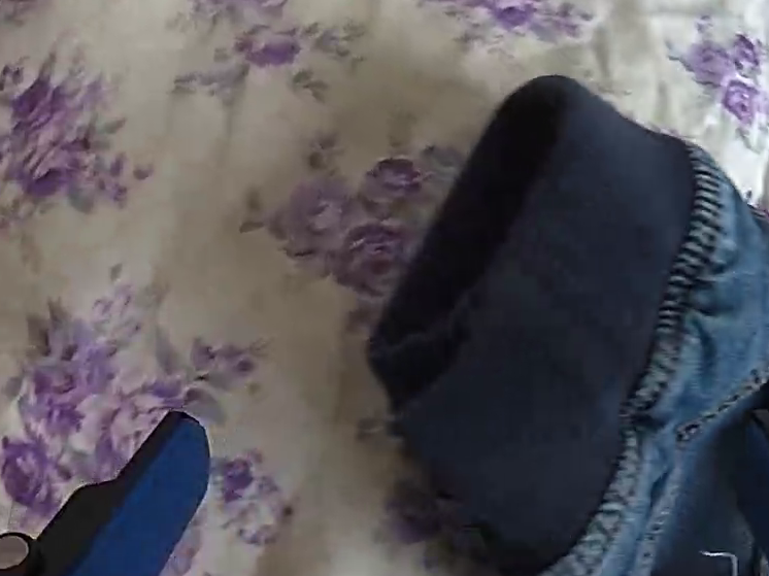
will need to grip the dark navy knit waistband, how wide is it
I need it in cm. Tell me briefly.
Measured across, the dark navy knit waistband comes to 5.7 centimetres.
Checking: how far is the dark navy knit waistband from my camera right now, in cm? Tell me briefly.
In camera coordinates, the dark navy knit waistband has a depth of 12.3 centimetres.
